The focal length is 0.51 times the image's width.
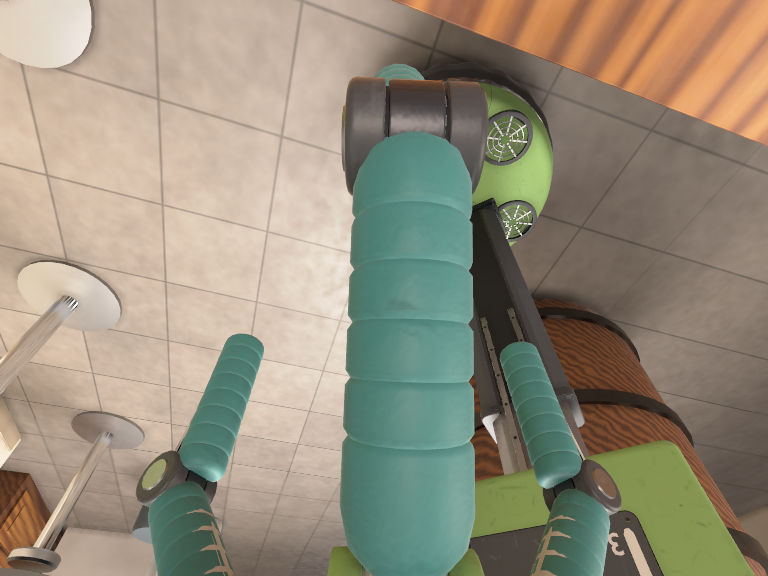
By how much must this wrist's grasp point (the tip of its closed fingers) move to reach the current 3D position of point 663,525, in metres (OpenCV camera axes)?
(0.228, 0.195, 0.198)

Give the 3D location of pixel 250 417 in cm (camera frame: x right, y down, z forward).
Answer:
(-74.0, 71.7, 223.2)

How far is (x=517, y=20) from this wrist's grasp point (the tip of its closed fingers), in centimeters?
39.3

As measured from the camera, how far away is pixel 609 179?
133.8 centimetres

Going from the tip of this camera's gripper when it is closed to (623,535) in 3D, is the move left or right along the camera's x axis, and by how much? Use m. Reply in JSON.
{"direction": "right", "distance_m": 0.199}

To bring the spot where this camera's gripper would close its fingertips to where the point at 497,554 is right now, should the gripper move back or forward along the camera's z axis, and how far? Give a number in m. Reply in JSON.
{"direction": "forward", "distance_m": 0.238}

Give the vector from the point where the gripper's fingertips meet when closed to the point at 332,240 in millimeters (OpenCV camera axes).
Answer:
(-191, -175, 1360)

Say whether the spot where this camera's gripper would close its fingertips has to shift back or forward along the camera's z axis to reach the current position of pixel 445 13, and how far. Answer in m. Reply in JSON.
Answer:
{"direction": "forward", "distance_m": 0.259}

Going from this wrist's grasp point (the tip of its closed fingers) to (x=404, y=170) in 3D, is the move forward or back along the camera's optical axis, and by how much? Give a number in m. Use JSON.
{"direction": "back", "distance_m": 0.090}

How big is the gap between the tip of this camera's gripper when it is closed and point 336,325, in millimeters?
1665

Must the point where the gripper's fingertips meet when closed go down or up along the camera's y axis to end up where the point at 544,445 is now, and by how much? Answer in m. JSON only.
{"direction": "down", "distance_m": 0.046}

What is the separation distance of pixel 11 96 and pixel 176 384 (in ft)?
4.466

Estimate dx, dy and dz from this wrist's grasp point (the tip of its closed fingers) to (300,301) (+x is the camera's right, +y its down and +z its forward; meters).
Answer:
(-0.350, 0.057, 1.553)

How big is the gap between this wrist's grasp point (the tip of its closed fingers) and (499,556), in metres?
0.356

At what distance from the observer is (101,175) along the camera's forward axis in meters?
1.330

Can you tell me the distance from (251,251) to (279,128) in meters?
0.489

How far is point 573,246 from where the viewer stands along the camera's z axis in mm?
1508

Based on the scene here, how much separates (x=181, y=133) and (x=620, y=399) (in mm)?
1562

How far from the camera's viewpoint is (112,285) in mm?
1630

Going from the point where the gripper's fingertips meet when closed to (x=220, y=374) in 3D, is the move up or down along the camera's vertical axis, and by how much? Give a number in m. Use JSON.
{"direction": "down", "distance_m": 0.028}
